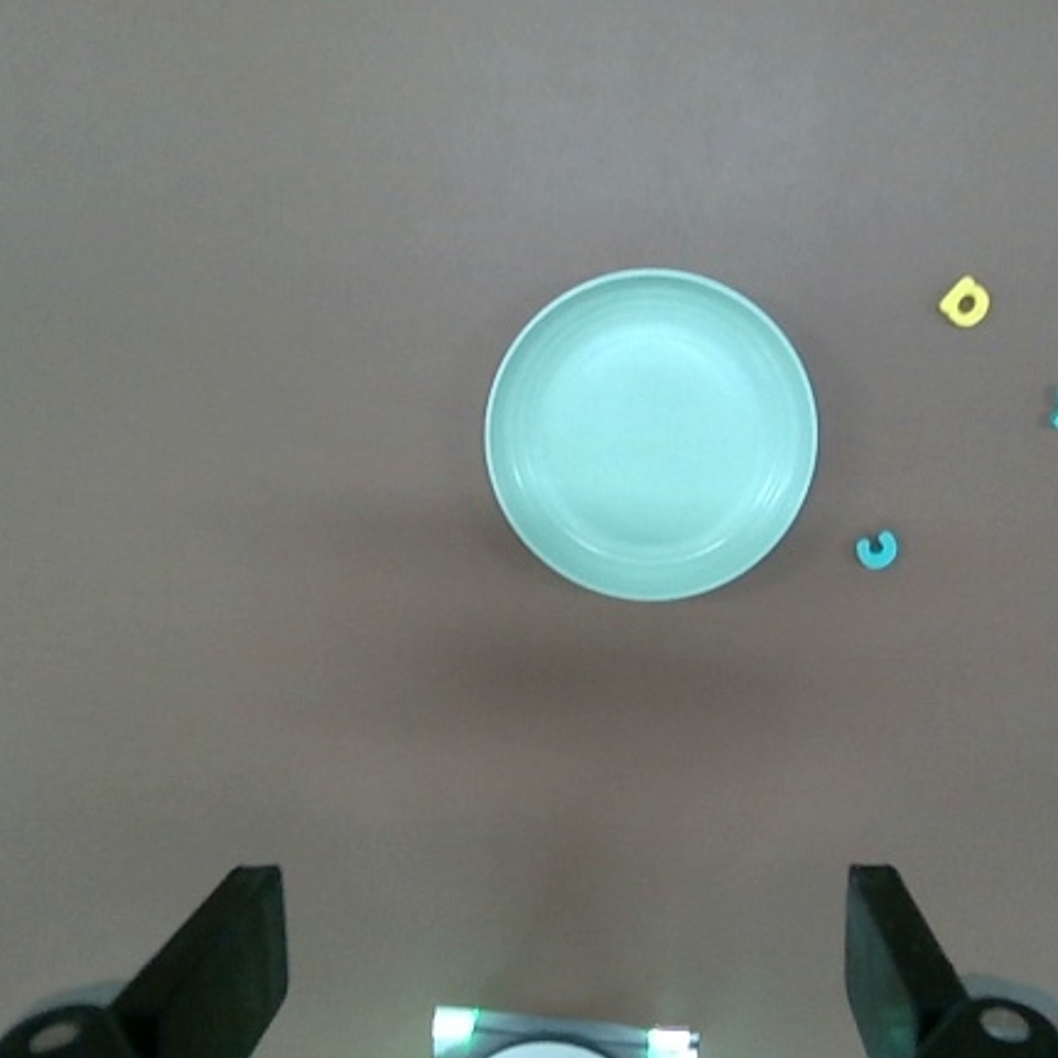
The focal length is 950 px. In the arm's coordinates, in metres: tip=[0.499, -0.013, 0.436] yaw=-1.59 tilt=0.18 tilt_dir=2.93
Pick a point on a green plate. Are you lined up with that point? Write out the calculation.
Green plate: at (651, 418)
Going straight down, the gripper lands at: (636, 440)
Offset right in the image ≈ 0.009 m
Offset up in the image ≈ 0.013 m
Image right, in the arm's axes = (cos(yaw), sin(yaw)) = (cos(-1.59), sin(-1.59)) = (-0.019, -1.000)
Image up, in the arm's axes = (-sin(yaw), cos(yaw)) = (1.000, -0.019)
Move = offset right × image right + offset up × image up = 0.009 × (-0.019, -1.000) + 0.013 × (1.000, -0.019) = (0.013, -0.009) m
Goal = tip + move = (0.499, -0.013) + (0.013, -0.009) = (0.512, -0.022) m
Distance to move = √(0.013² + (-0.009)²) = 0.016 m
Lined up (within 0.02 m)? 0.016 < 0.02, so yes
